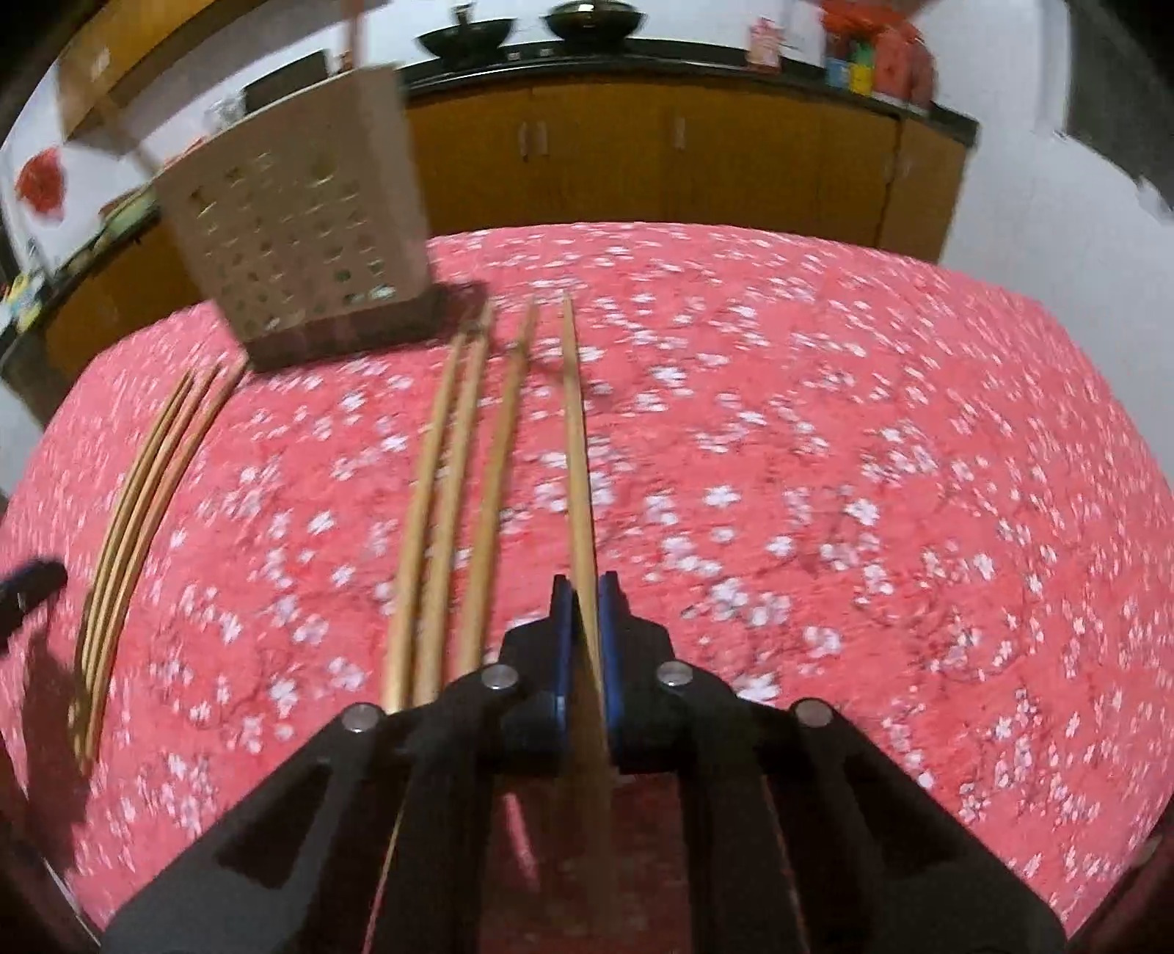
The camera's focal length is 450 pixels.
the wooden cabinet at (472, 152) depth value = 98.3 cm.
